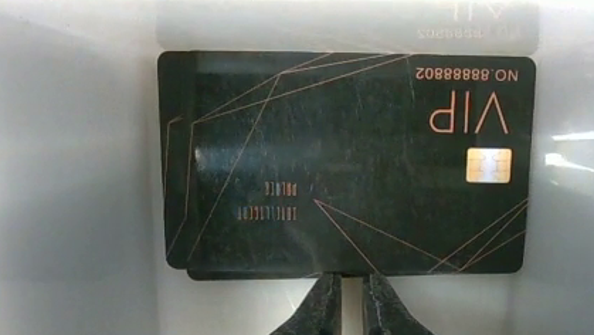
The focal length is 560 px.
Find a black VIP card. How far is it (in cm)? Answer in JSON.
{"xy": [348, 165], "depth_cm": 14.2}
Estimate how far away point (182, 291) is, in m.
0.152
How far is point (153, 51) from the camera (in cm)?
13.5
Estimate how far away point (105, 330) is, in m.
0.131
